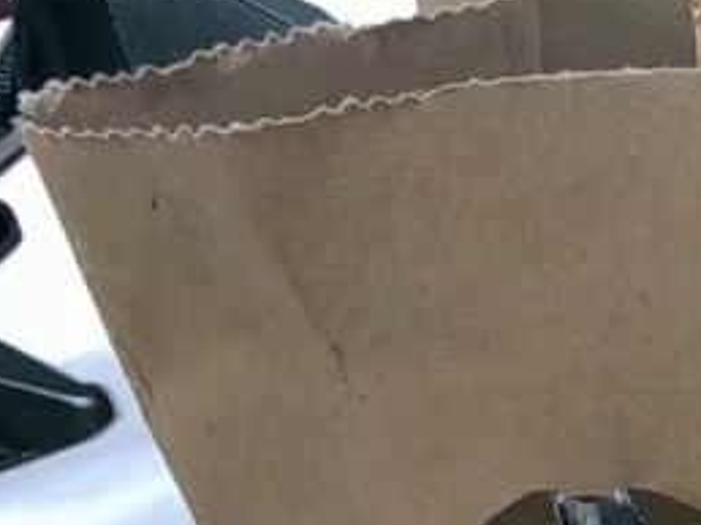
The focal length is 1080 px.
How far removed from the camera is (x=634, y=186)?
0.080 meters

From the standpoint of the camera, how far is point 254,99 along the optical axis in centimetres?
10.2

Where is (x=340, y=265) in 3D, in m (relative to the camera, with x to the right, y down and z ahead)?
(-0.001, 0.000, 0.095)

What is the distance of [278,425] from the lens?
108 millimetres

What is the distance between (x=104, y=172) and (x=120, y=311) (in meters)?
0.015

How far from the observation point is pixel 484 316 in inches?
3.60

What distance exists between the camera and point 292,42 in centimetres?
10.1

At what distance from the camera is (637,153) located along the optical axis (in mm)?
79

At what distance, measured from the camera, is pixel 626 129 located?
79 millimetres

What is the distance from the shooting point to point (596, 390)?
89 mm

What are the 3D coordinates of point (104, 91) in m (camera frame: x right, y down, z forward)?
(-0.021, -0.015, 0.101)

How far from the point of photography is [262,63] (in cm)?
10.2

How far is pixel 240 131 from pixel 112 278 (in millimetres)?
22

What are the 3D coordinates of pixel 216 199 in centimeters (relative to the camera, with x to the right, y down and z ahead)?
(-1.1, -0.5, 9.5)
